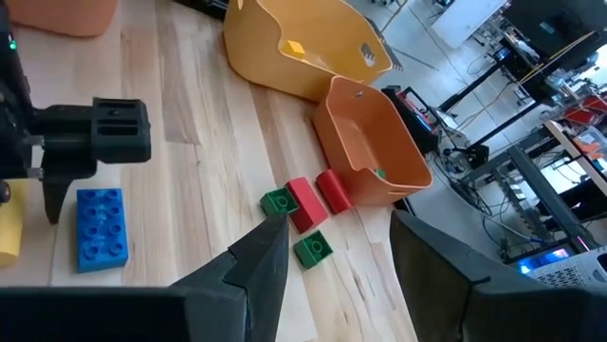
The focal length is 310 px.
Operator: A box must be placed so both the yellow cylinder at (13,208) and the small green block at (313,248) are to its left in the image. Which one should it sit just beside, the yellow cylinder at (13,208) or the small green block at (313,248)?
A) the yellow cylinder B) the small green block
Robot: B)
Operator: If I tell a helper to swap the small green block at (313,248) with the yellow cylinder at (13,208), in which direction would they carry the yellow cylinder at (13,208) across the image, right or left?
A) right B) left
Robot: A)
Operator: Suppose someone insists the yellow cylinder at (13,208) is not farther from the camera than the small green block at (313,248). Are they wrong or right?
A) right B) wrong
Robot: A)
